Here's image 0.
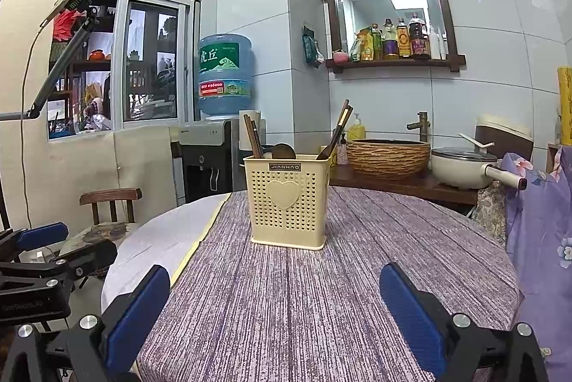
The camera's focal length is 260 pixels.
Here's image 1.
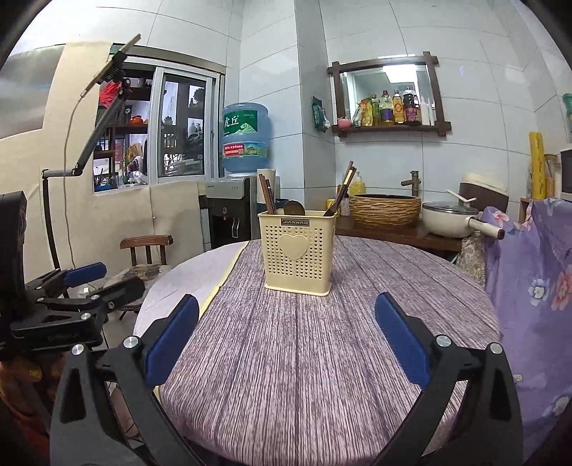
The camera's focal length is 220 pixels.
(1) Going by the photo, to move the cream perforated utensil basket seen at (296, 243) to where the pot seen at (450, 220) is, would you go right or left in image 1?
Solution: right
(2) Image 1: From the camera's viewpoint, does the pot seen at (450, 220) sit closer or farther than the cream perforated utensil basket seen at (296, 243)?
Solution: farther
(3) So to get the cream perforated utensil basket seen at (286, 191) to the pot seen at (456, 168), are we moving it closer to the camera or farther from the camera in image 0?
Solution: farther
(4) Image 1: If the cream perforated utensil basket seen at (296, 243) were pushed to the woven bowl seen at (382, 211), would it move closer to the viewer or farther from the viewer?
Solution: farther
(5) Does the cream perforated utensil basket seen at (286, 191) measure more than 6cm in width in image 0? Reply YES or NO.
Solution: YES
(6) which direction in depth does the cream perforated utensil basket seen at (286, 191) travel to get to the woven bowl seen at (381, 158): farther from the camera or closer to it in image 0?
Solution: farther
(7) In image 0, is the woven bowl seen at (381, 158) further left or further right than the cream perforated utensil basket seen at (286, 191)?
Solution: right
